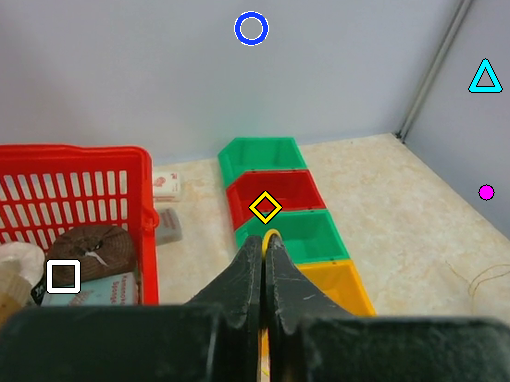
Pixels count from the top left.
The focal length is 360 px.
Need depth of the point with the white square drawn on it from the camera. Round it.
The distance from the camera to the point with the white square drawn on it comes out to 18 in.
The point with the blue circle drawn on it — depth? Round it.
In this image, the depth of the point with the blue circle drawn on it is roughly 29 in.
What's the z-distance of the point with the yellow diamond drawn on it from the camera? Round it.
The scene depth at the point with the yellow diamond drawn on it is 31 in.
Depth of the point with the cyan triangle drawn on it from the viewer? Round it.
The depth of the point with the cyan triangle drawn on it is 35 in.
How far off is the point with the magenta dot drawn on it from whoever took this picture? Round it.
From where the picture was taken, the point with the magenta dot drawn on it is about 36 in away.
